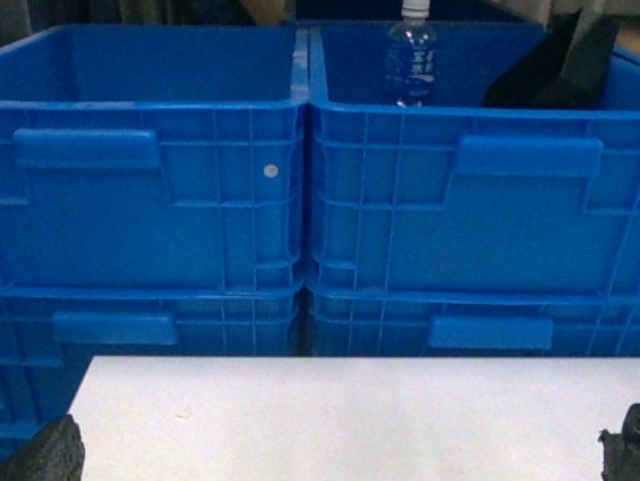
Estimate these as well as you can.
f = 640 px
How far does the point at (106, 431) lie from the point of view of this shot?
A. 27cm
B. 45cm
B

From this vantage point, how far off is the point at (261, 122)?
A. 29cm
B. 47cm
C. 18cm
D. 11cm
B

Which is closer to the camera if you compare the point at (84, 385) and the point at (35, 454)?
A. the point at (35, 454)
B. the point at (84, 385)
A

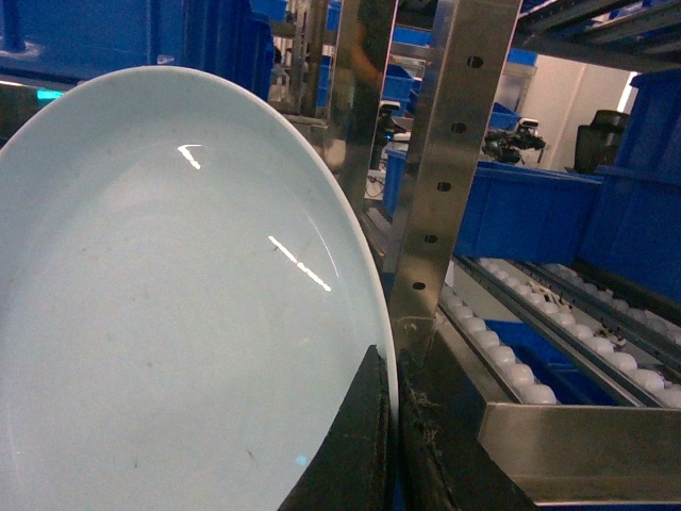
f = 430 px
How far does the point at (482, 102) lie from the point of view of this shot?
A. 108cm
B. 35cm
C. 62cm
B

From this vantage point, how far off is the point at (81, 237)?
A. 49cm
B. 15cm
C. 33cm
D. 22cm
B

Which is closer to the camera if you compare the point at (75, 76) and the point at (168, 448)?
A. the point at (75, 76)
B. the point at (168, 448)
B

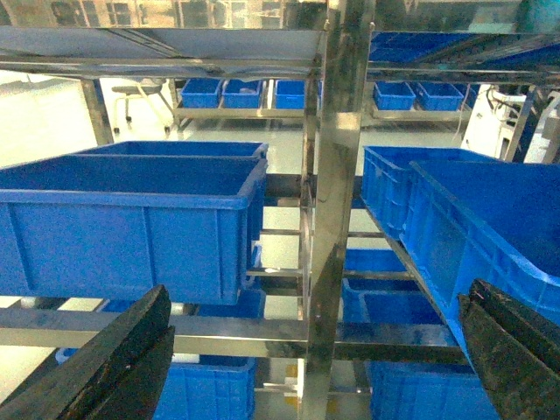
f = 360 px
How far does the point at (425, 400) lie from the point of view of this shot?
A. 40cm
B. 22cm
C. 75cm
C

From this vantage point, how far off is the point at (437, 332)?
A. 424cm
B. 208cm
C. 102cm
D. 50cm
D

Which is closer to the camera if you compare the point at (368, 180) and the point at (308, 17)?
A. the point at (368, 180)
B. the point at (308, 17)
B

